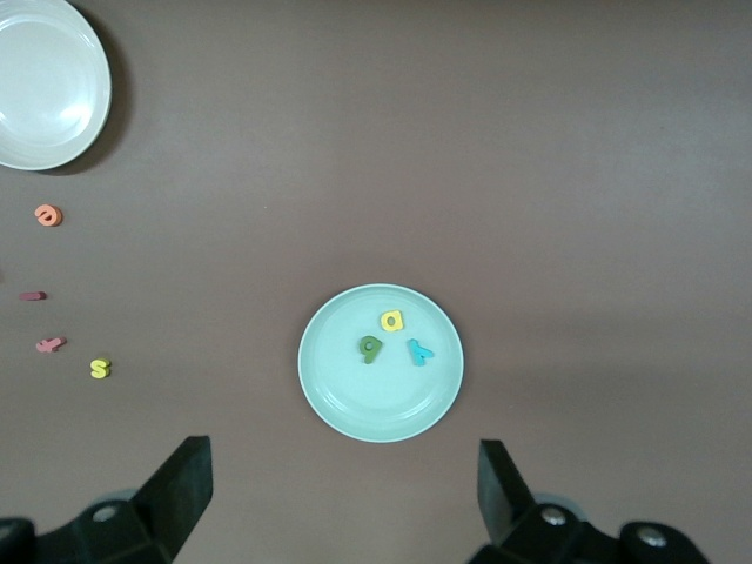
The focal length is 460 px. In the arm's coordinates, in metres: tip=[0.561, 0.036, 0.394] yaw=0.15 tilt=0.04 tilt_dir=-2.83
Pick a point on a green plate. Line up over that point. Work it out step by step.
Green plate: pixel (353, 401)
Going straight down, the gripper lands at: (379, 294)
Gap right in the picture ≈ -0.036 m
Gap up in the picture ≈ -0.138 m
Picture right, in the arm's axes = (cos(yaw), sin(yaw)) = (cos(0.15), sin(0.15)) = (0.989, 0.149)
Picture up, in the arm's axes = (-sin(yaw), cos(yaw)) = (-0.149, 0.989)
Move = gap right · picture right + gap up · picture up = -0.036 · (0.989, 0.149) + (-0.138) · (-0.149, 0.989) = (-0.015, -0.142) m
New position = tip + move = (0.561, 0.036) + (-0.015, -0.142) = (0.546, -0.106) m
Distance to move = √((-0.015)² + (-0.142)²) = 0.143 m
Already lined up (within 0.02 m)? 0.143 ≥ 0.02, so no
